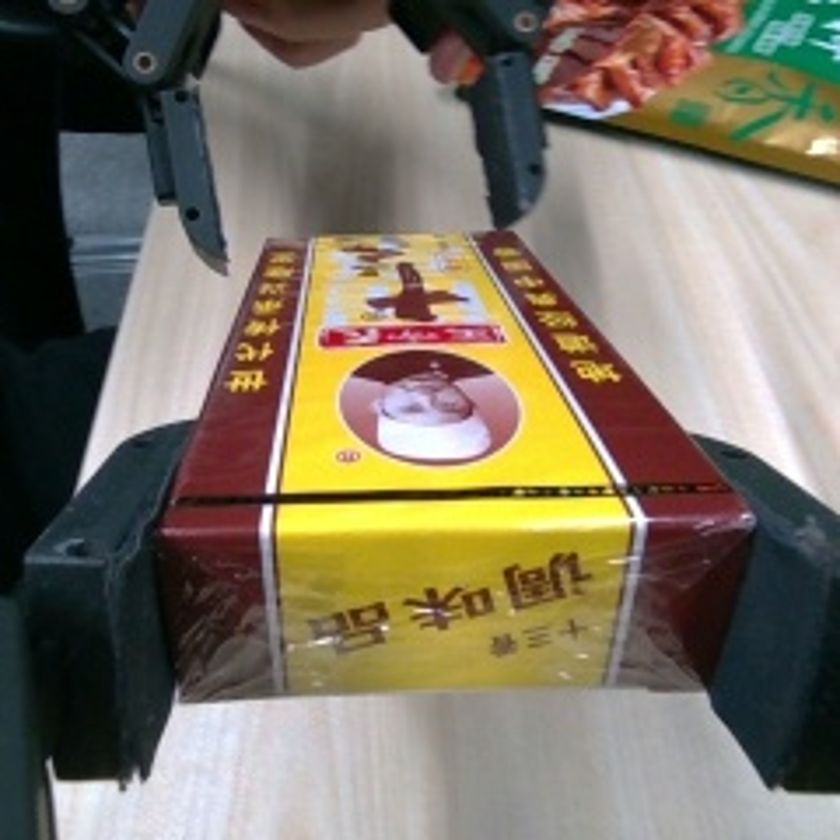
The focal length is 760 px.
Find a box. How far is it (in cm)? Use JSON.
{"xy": [453, 519], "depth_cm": 7.2}
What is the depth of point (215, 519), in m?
0.073
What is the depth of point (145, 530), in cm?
7.2
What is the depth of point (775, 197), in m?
0.274
